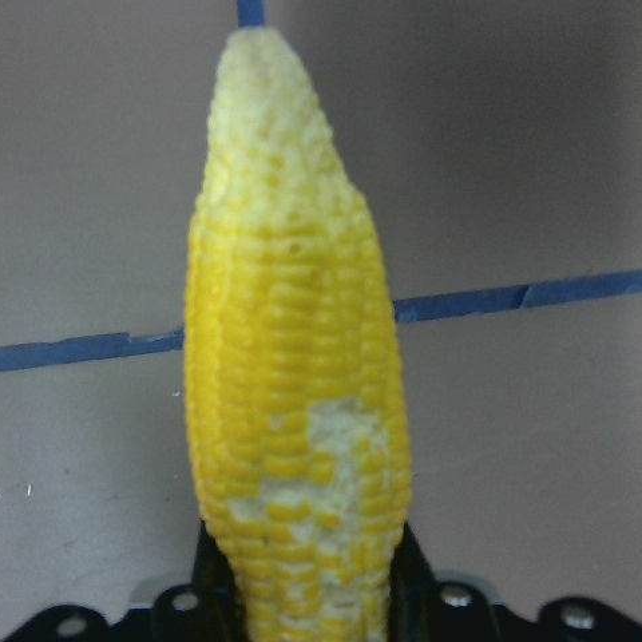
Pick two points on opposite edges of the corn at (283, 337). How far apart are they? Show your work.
Real size ≈ 3.8 cm
Opposite edges: (185, 345), (393, 329)
Size in the image = sqrt((393 - 185)^2 + (345 - 329)^2) = 209 px
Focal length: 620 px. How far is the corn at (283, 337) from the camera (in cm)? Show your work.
Distance = focal length * real size / size in the image = 620 * 3.8 / 209 = 11.3 cm
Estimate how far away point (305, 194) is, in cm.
10.3
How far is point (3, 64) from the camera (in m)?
0.23
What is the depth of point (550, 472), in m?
0.28
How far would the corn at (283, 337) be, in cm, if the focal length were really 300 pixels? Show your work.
Distance = focal length * real size / size in the image = 300 * 3.8 / 209 = 5.5 cm
